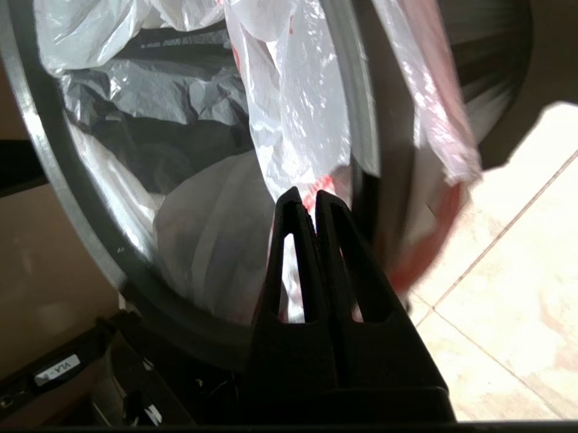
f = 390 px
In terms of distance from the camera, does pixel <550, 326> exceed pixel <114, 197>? Yes.
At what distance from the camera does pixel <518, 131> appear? 328mm.
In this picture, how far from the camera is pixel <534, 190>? 336mm.
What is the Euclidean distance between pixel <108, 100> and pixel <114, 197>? 62mm.
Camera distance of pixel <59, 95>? 240mm.
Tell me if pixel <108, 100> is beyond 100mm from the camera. Yes.
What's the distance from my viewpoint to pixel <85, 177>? 251mm.
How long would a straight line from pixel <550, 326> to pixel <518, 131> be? 189mm.
